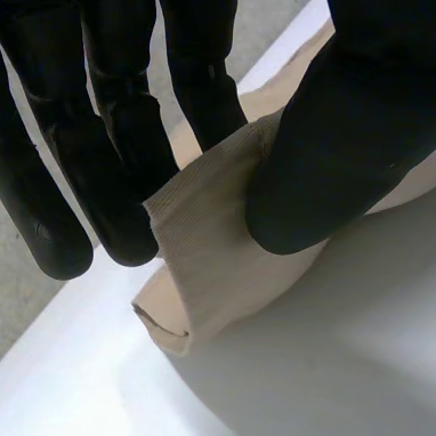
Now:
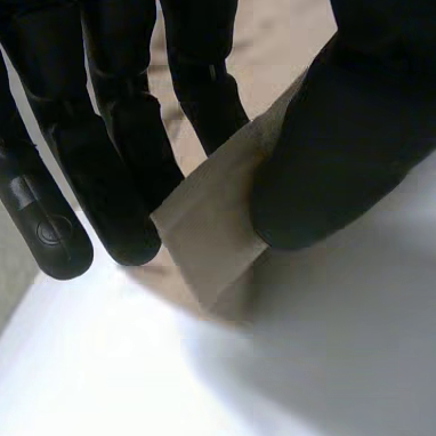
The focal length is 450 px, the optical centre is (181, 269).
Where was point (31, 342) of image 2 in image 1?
[35, 372]
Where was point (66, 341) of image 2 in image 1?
[73, 378]
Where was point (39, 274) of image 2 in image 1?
[48, 304]
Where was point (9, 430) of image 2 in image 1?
out of view
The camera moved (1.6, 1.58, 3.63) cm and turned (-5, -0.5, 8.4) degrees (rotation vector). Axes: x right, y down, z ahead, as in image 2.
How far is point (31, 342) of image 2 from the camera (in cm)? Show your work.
Same point in image 1: (35, 372)
Lens distortion: small
With the camera's turn undone = (35, 372) rotated by (5, 0.5, -8.4) degrees = (55, 351)
Parallax in x = 55 - 31 = 24 px
Pixels from centre = 55 - 181 = -126 px
Depth = (focal length * move right - pixels from centre * move ahead) / parallax = (450 * 1.6 - (-126) * 3.63) / 24 = (720 - (-457.38)) / 24 = 1177.38 / 24 = 49.1 cm
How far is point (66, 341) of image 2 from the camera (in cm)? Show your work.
Same point in image 1: (73, 378)
Lens distortion: small
With the camera's turn undone = (73, 378) rotated by (5, 0.5, -8.4) degrees = (93, 351)
Parallax in x = 93 - 66 = 27 px
Pixels from centre = 93 - 181 = -88 px
Depth = (focal length * move right - pixels from centre * move ahead) / parallax = (450 * 1.6 - (-88) * 3.63) / 27 = (720 - (-319.44)) / 27 = 1039.44 / 27 = 38.5 cm
